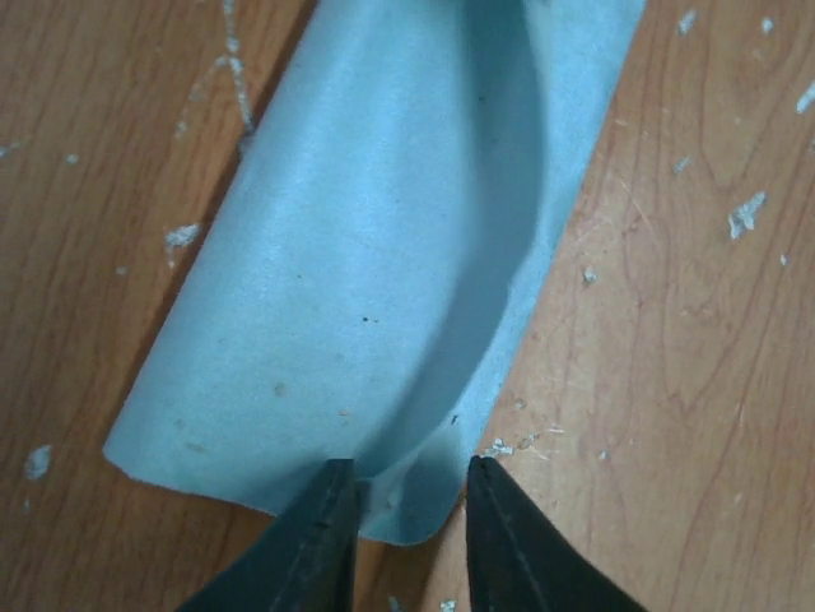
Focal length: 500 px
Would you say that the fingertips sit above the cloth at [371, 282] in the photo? no
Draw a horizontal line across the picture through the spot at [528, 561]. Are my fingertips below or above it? above
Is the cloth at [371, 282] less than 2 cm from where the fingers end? no
